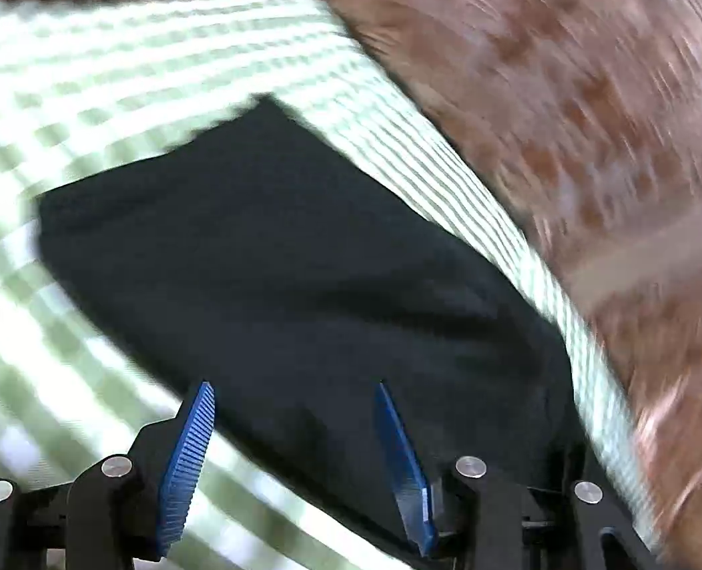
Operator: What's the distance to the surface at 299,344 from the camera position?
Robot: 181 mm
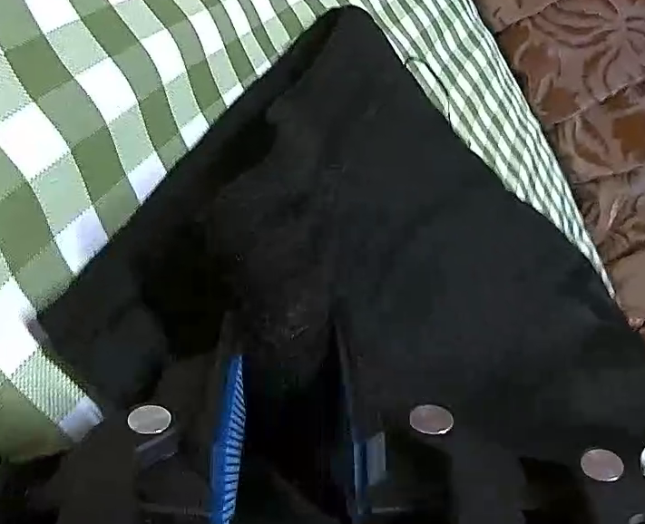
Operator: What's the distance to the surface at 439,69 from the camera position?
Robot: 374 mm
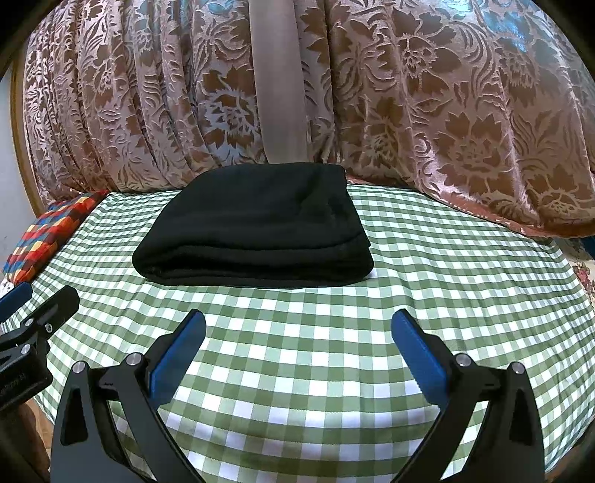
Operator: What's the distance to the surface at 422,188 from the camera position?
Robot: 417 mm
